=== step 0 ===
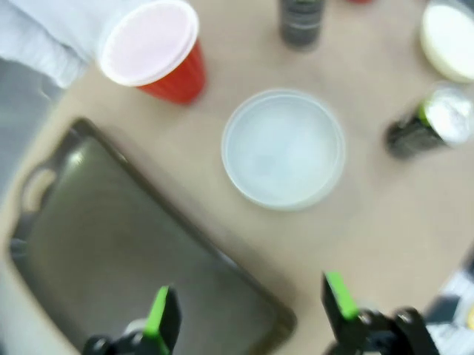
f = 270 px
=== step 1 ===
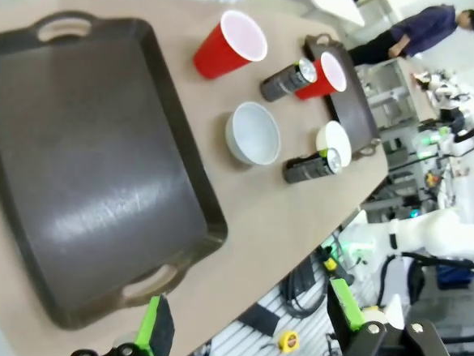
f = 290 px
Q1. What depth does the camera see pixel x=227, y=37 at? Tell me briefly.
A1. Its depth is about 42.9 centimetres.

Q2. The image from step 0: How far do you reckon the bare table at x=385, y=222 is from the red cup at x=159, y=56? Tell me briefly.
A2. Roughly 28.9 centimetres.

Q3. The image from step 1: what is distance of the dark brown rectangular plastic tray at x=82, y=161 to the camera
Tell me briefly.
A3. Depth: 33.8 centimetres.

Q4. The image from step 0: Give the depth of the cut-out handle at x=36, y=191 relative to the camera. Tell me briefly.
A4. Estimated at 33.2 centimetres.

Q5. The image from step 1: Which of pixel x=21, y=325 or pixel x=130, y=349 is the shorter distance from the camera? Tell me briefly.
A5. I'd say pixel x=130, y=349.

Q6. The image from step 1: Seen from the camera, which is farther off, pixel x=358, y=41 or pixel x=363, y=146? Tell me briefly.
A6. Pixel x=358, y=41 is further away.

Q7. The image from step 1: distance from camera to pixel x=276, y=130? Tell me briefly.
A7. Close to 53.7 centimetres.

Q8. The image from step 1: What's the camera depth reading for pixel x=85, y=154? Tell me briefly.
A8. Close to 34.2 centimetres.

